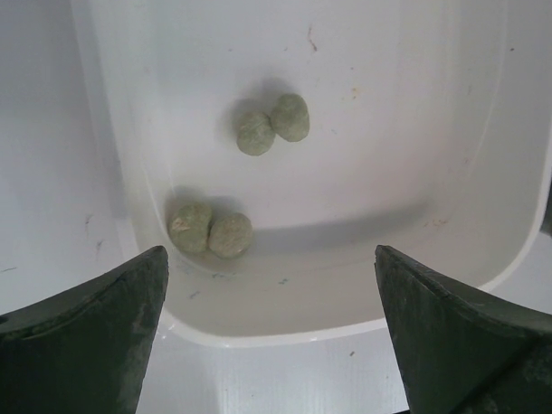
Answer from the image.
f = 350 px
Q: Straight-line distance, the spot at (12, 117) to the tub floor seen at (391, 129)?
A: 26.4 cm.
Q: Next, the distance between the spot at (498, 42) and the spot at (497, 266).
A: 16.2 cm.
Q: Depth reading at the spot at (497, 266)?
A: 24.8 cm.
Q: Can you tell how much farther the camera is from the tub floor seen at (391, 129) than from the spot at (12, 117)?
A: 6.8 cm.
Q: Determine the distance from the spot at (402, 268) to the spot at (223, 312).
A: 13.3 cm.
